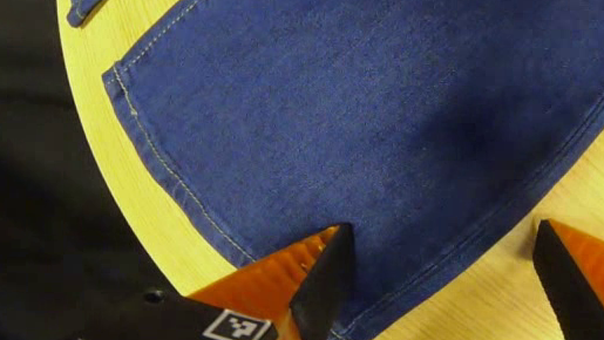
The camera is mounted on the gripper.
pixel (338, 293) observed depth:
13.8 centimeters
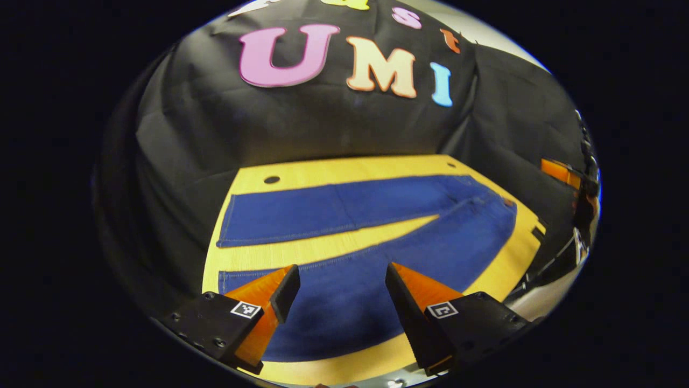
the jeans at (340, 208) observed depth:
40.3 centimeters
